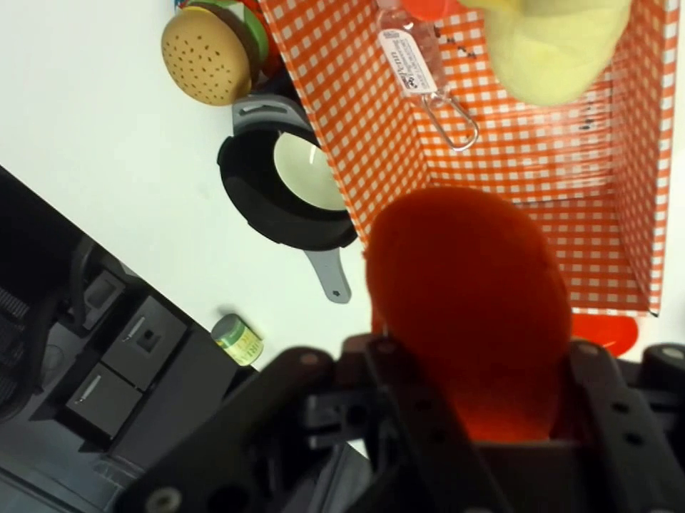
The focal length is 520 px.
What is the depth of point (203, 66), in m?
0.35
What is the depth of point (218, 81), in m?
0.36
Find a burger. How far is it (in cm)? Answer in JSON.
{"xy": [207, 56], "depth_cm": 34.5}
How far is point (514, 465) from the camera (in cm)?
9.1
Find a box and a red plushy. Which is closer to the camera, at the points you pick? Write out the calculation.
Box: pixel (589, 256), depth ≈ 35.9 cm
Red plushy: pixel (467, 300), depth ≈ 12.9 cm
Compare the depths: 12.9 < 35.9
Answer: red plushy
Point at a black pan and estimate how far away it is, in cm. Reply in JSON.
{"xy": [271, 206], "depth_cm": 42.4}
